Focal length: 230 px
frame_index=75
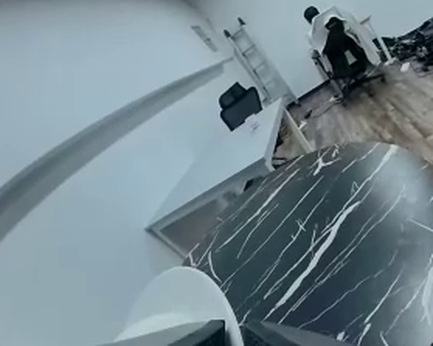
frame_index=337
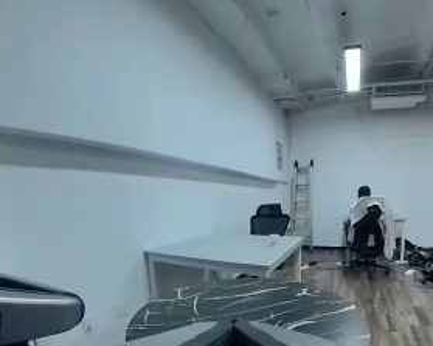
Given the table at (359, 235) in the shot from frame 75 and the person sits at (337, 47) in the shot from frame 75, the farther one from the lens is the person sits.
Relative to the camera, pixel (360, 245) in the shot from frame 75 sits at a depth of 0.36 m.
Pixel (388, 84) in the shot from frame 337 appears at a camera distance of 3.29 m.
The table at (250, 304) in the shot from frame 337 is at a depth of 0.78 m.
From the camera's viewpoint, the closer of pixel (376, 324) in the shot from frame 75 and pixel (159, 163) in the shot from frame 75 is pixel (376, 324) in the shot from frame 75.
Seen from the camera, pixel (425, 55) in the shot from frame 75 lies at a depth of 2.06 m.
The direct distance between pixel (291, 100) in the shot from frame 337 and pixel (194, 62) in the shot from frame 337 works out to 2.69 m.
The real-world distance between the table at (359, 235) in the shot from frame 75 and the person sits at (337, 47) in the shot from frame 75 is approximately 2.68 m.
